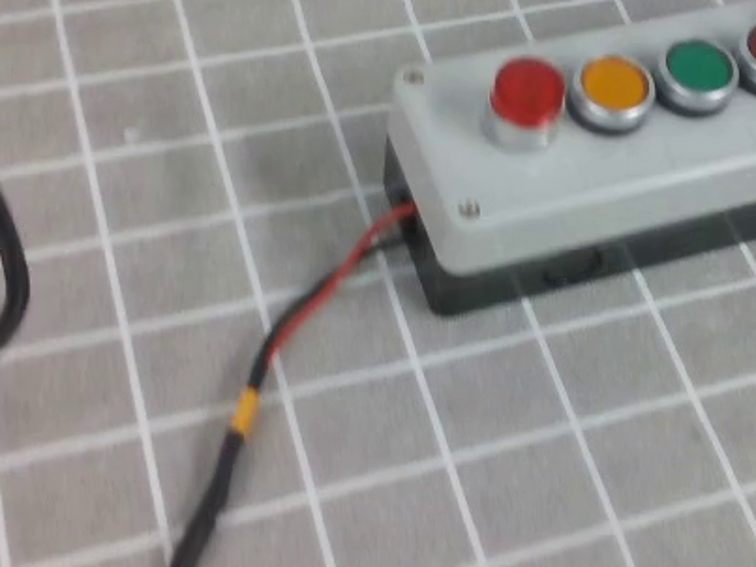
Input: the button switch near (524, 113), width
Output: 2.4 cm.
